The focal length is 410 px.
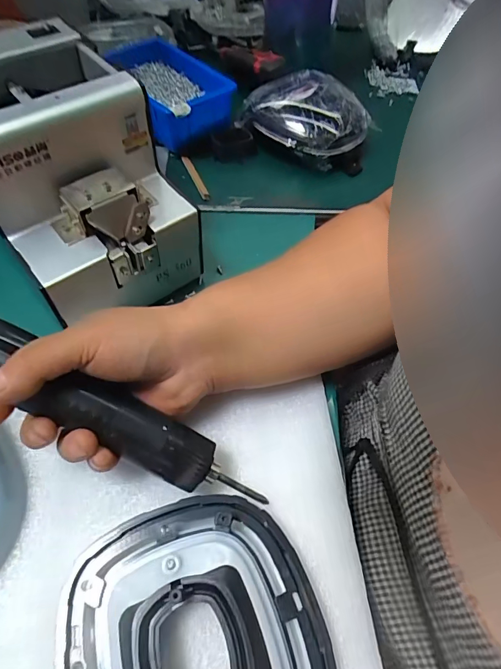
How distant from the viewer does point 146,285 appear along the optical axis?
32.0 cm

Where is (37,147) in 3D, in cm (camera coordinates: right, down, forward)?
(-13.1, -11.4, 25.1)

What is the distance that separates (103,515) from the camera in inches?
10.01

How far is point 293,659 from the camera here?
0.687ft

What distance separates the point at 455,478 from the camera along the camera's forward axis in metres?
0.20

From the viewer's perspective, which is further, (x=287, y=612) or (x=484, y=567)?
(x=287, y=612)

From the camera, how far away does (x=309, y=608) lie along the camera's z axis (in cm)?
22.4

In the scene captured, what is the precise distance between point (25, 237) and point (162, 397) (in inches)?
5.70

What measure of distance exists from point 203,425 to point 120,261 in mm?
128

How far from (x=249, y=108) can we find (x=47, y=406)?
15.64 inches

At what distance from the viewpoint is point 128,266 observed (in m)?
0.29

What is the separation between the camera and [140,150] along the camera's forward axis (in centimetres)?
30.0

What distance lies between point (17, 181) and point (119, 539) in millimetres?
227

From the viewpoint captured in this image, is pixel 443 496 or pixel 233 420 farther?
pixel 233 420

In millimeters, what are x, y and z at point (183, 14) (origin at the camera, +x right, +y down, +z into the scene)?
(-98, -470, 601)

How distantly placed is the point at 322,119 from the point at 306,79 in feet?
0.19

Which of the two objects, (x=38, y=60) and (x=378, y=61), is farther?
(x=378, y=61)

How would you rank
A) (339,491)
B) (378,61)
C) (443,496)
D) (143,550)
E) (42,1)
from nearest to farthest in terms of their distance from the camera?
(443,496), (143,550), (339,491), (42,1), (378,61)

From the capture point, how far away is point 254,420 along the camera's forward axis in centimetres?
29.4

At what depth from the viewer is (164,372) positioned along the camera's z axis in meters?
0.24

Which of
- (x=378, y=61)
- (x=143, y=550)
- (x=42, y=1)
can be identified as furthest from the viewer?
(x=378, y=61)

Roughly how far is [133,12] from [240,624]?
699 mm

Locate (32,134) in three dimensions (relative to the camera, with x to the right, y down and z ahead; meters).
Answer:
(-0.132, -0.121, 0.247)
